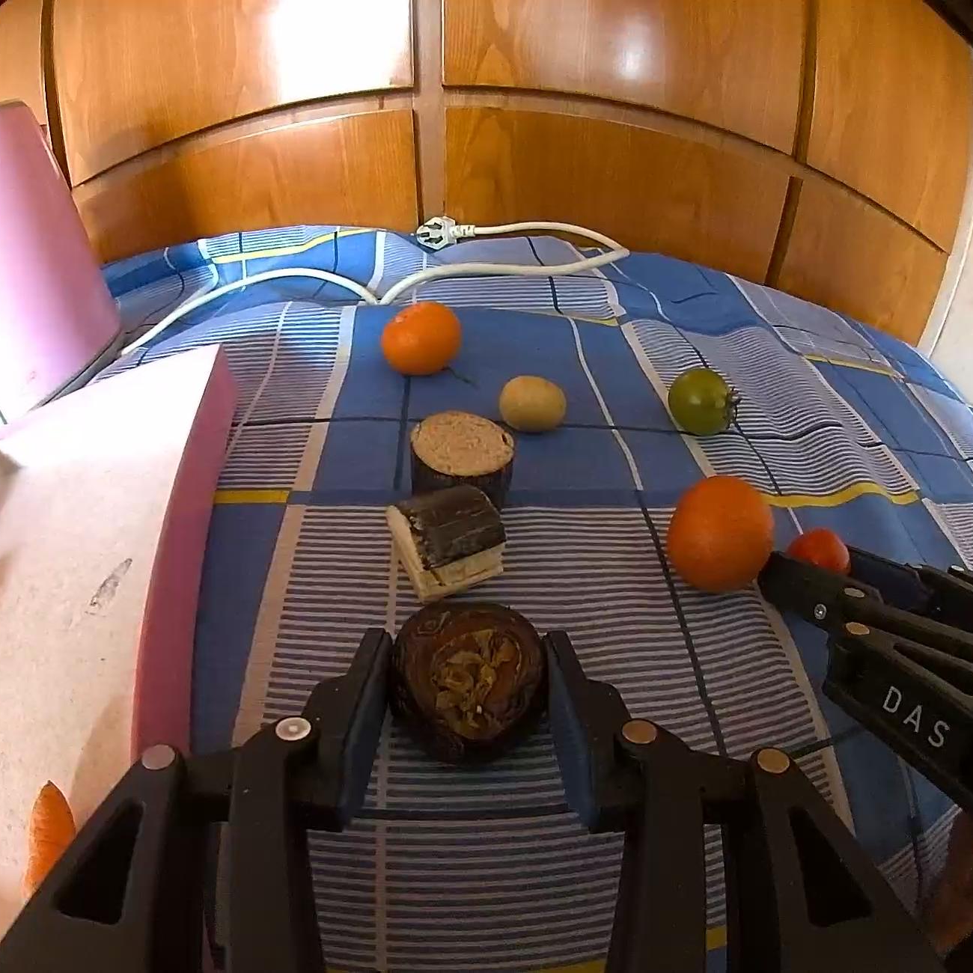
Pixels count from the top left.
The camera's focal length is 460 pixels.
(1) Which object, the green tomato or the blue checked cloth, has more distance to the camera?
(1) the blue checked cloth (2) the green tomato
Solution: 2
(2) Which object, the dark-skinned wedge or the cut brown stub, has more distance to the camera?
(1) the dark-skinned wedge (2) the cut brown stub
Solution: 2
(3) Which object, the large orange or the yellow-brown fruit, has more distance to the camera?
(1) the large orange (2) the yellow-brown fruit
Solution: 2
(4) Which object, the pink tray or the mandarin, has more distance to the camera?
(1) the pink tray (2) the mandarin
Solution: 2
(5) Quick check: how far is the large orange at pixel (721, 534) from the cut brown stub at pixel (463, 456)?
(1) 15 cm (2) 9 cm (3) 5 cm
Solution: 2
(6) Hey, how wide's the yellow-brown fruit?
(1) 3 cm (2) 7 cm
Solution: 1
